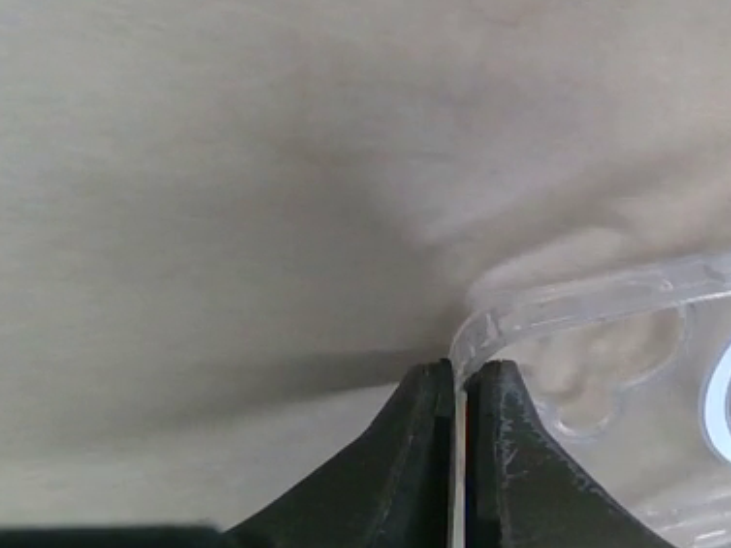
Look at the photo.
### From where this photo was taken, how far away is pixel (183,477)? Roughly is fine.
About 15 centimeters

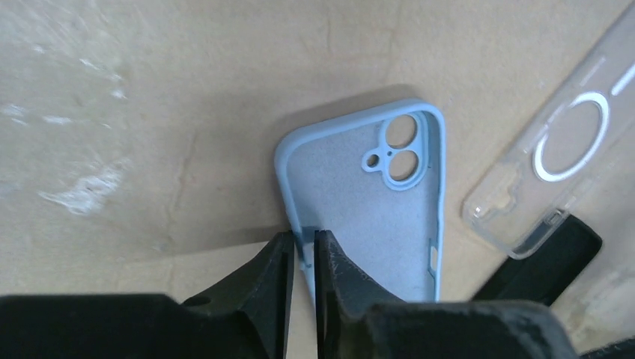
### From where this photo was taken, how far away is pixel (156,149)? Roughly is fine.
About 12 centimeters

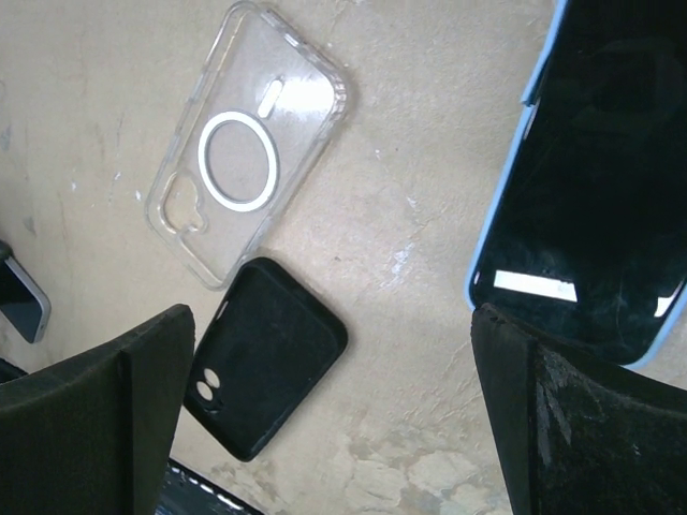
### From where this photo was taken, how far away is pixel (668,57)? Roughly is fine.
About 15 centimeters

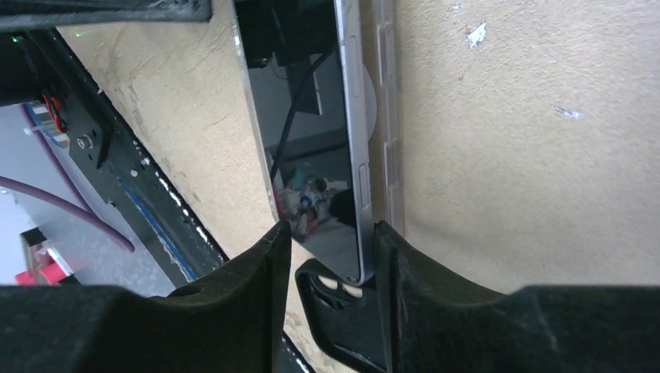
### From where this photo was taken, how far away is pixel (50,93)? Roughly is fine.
About 29 centimeters

